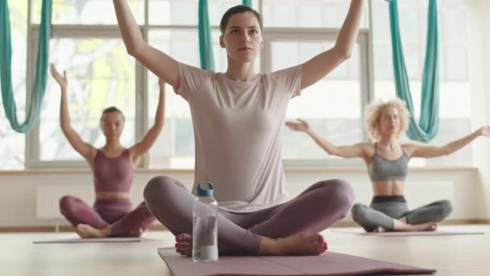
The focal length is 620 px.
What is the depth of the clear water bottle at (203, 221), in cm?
181.9
